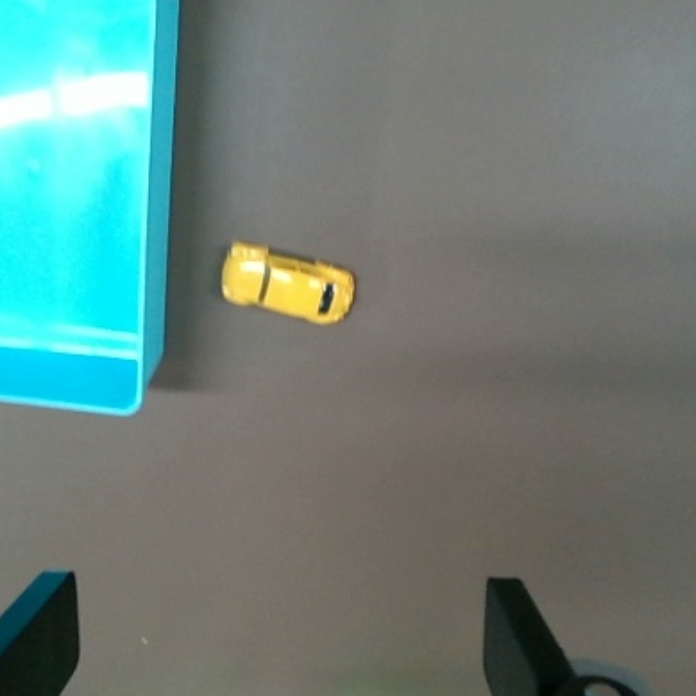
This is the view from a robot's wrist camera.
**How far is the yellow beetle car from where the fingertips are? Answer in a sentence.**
The distance from the fingertips to the yellow beetle car is 0.393 m.

